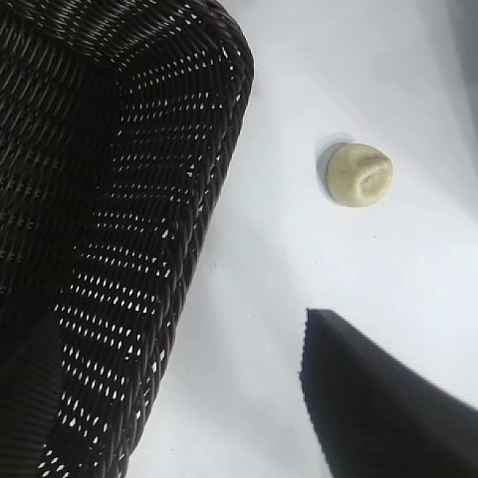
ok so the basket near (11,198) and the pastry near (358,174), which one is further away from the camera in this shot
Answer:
The pastry
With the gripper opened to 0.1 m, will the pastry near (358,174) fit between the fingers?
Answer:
Yes
